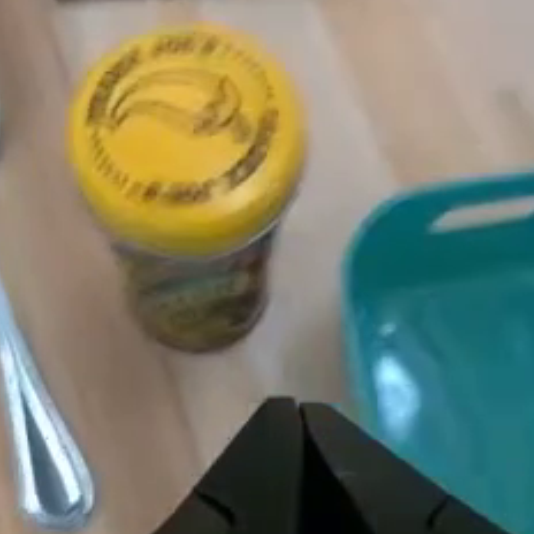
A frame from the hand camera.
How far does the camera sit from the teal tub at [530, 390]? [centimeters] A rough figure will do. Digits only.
25
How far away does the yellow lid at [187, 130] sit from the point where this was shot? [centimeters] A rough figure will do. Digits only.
15
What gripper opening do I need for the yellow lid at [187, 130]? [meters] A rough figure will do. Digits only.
0.05
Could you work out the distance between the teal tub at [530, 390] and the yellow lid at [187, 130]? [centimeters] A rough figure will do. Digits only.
16
